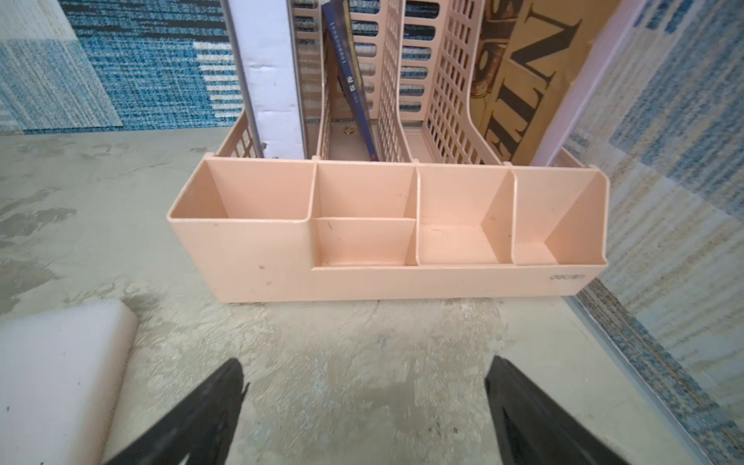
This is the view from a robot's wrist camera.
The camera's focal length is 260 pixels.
How far is the peach file organiser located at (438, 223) in front of your fingers, counting only the direction they point, in millimetres?
Answer:
173
Compared with the jaws, is the peach file organiser on the left or the right?
Answer:
right
